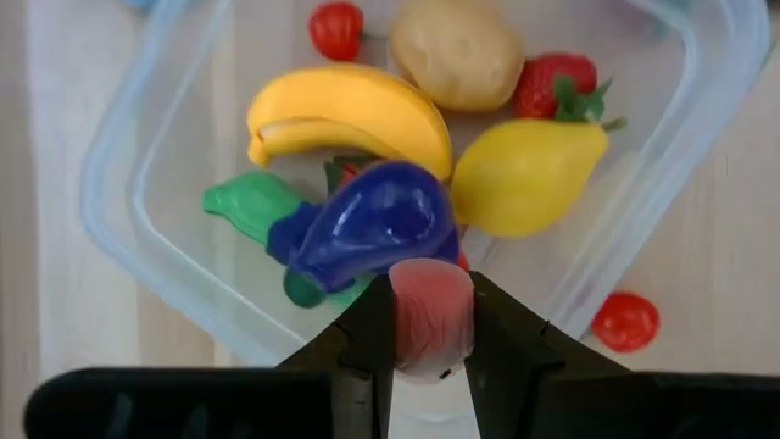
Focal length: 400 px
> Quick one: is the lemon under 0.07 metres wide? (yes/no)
Yes.
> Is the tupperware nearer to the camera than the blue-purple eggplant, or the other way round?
The blue-purple eggplant.
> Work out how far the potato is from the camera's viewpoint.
About 0.148 metres.
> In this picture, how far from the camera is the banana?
About 0.160 metres.
